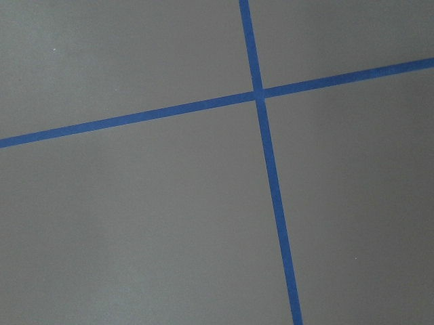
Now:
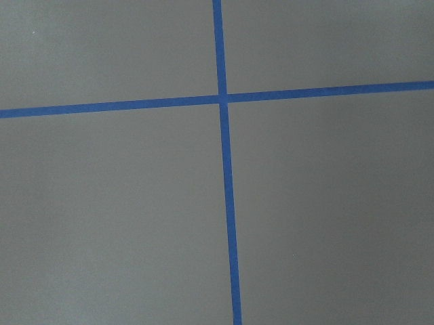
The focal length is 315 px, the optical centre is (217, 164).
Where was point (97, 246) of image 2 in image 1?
[142, 265]
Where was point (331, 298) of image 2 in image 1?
[403, 301]
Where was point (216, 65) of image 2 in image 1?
[248, 59]
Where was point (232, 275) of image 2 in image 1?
[288, 285]
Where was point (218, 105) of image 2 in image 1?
[254, 102]
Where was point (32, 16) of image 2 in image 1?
[51, 33]
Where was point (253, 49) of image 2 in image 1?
[287, 36]
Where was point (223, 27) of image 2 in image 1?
[251, 17]
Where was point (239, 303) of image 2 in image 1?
[299, 315]
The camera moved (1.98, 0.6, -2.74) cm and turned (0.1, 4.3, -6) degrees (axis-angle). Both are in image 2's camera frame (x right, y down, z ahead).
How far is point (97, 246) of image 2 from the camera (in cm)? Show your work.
Same point in image 1: (142, 265)
Lens distortion: small
Corrected for the turn = (142, 265) rotated by (-0.1, -4.3, 6) degrees = (106, 258)
Disparity in y = 258 - 246 = 12 px
Pixels from centre = 258 - 164 = 94 px
Depth = (focal length * move down - pixels from centre * move ahead) / disparity = (315 * 0.6 - 94 * (-2.74)) / 12 = (189 - (-257.56)) / 12 = 446.56 / 12 = 37.2 cm
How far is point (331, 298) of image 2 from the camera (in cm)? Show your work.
Same point in image 1: (403, 301)
Lens distortion: small
Corrected for the turn = (403, 301) rotated by (-0.1, -4.3, 6) degrees = (358, 313)
Disparity in x = 358 - 331 = 27 px
Pixels from centre = 358 - 217 = 141 px
Depth = (focal length * move right - pixels from centre * move ahead) / disparity = (315 * 1.98 - 141 * (-2.74)) / 27 = (623.7 - (-386.34)) / 27 = 1010.04 / 27 = 37.4 cm
